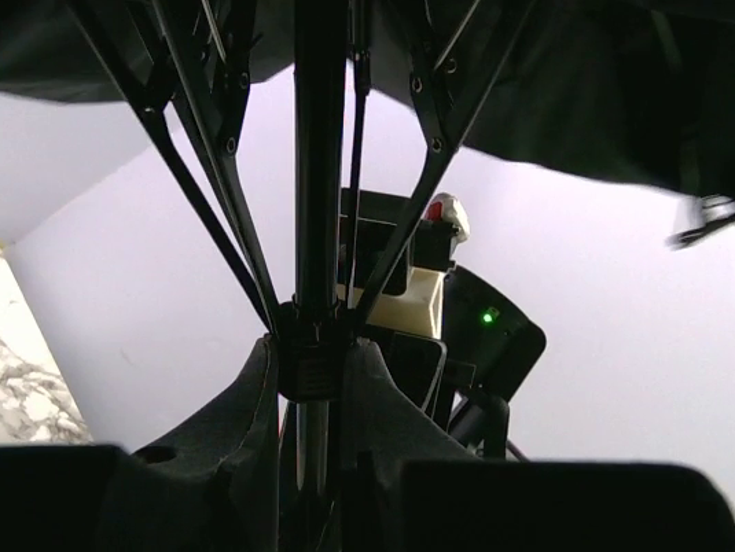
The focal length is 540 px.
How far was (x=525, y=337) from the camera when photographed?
0.261 meters

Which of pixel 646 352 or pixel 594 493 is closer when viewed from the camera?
pixel 594 493

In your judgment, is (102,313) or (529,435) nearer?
(529,435)

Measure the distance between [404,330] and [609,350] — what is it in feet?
1.686

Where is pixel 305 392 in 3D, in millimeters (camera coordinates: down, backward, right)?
(29, -134, -16)

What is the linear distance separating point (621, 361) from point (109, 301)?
2.314ft

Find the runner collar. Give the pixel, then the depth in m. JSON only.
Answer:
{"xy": [307, 353], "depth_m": 0.135}

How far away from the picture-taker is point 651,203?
0.704 metres

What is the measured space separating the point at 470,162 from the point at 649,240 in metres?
0.249

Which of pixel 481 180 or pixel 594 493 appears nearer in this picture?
pixel 594 493

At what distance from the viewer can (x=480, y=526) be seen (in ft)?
0.101

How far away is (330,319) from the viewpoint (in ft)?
0.447

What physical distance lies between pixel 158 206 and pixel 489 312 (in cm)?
66.8

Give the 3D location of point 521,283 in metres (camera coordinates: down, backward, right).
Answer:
(0.010, -0.704, 0.198)

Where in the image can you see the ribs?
[199, 186]

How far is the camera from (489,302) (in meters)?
0.264

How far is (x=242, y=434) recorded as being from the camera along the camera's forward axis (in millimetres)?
82

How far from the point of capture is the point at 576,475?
0.108 feet

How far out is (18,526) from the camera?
30mm
